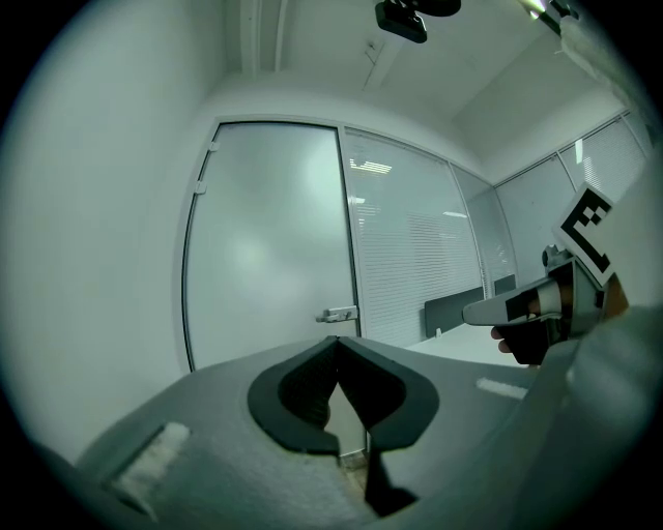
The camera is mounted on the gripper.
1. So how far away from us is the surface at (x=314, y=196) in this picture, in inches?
33.2 inches
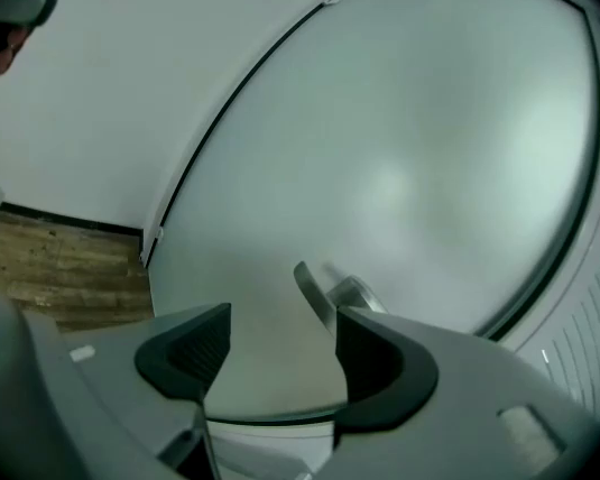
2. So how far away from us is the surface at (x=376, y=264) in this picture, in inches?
8.5 inches
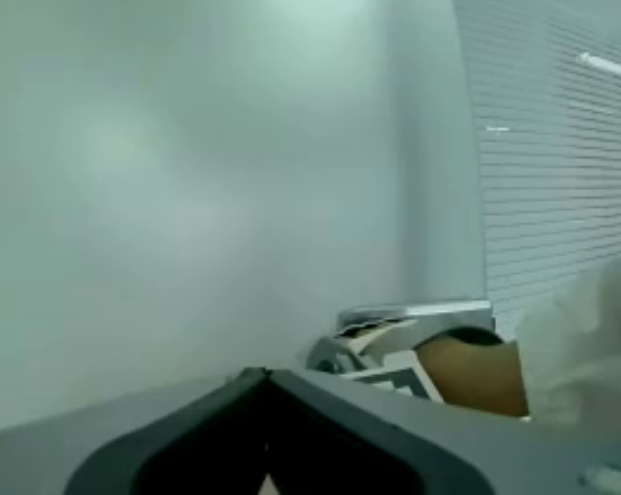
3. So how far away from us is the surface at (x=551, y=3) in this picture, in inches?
27.5 inches
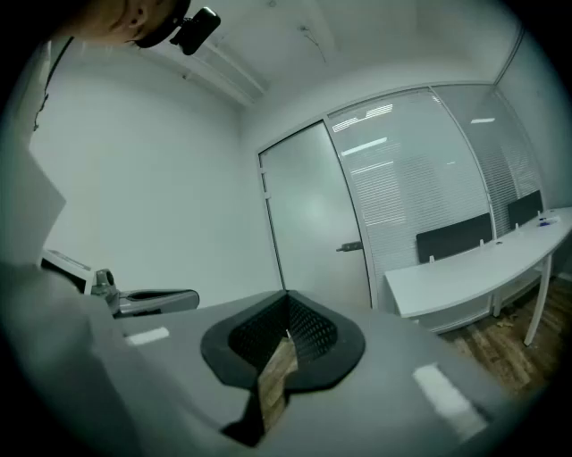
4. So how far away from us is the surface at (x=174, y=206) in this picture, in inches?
38.2 inches
